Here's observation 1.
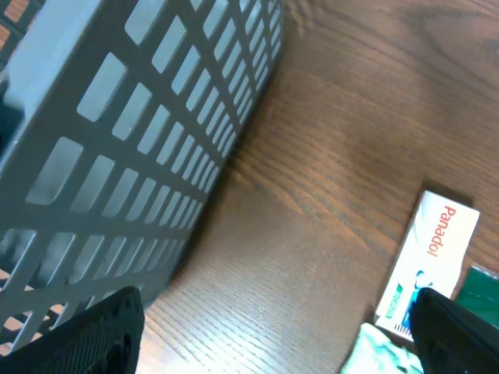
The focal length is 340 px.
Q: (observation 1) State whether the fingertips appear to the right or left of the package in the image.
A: left
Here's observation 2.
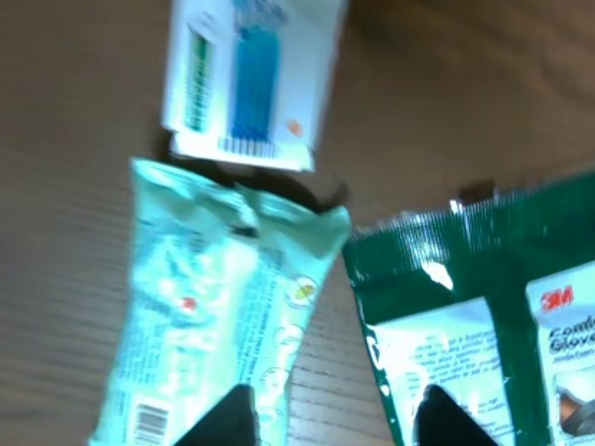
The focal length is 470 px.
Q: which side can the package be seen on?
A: right
